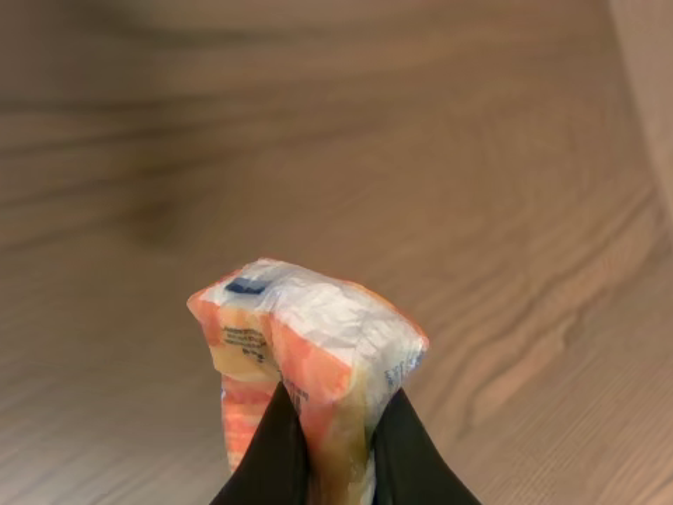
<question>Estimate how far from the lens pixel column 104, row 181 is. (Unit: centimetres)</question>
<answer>18.6 cm</answer>
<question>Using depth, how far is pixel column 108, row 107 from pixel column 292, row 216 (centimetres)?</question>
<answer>9.4 cm</answer>
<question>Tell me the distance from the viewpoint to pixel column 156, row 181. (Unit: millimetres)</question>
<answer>197 mm</answer>
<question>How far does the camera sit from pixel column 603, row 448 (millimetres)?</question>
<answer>342 mm</answer>
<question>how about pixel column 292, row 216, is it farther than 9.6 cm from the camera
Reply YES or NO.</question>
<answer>YES</answer>
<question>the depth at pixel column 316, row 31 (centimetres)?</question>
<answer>23.8 cm</answer>
